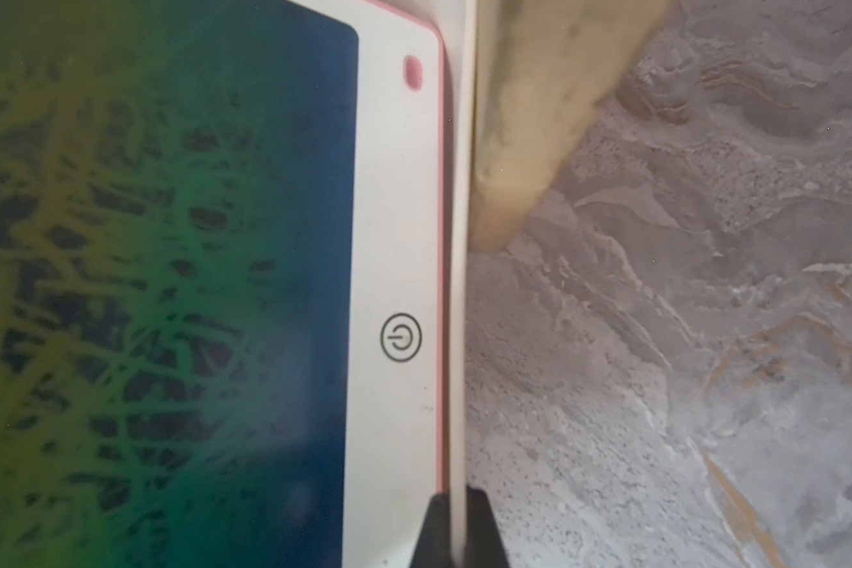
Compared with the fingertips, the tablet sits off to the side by 6.6 centimetres left.
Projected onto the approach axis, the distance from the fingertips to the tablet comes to 3.0 centimetres.
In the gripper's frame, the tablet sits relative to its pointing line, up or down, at 7.3 centimetres up.
